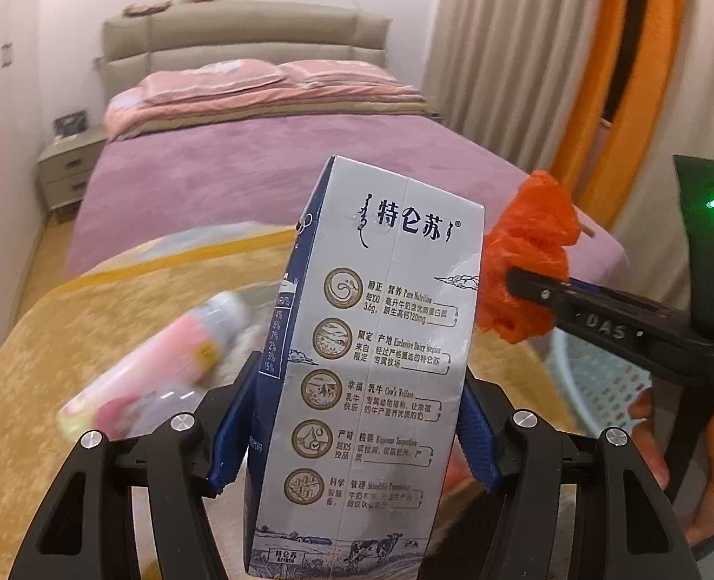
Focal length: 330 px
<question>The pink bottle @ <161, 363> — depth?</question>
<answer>20.0 centimeters</answer>
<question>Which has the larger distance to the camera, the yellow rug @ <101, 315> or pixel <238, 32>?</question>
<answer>Pixel <238, 32></answer>
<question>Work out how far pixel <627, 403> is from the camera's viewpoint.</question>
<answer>39.5 centimeters</answer>
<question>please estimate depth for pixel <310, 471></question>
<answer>7.6 centimeters</answer>
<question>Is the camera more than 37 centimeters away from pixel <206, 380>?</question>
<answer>No</answer>
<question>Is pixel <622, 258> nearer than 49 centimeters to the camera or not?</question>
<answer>No</answer>
